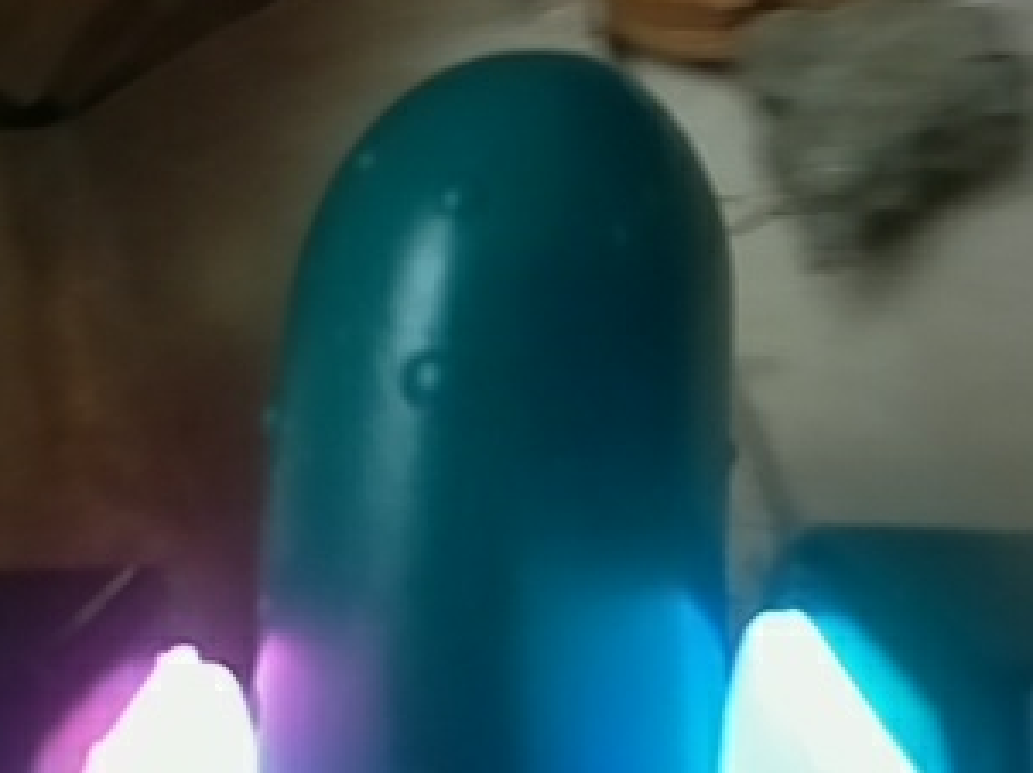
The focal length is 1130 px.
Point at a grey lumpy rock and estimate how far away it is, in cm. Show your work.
Location: (894, 97)
Endpoints: (768, 149), (1024, 63)
Apparent span = sqrt((1024 - 768)^2 + (149 - 63)^2) = 270 px
Physical span ≈ 3.2 cm
Distance from the camera = focal length * physical span / apparent span = 1130 * 3.2 / 270 = 13.4 cm
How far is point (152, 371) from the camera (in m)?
0.190
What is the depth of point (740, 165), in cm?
16.4
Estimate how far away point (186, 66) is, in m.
0.190
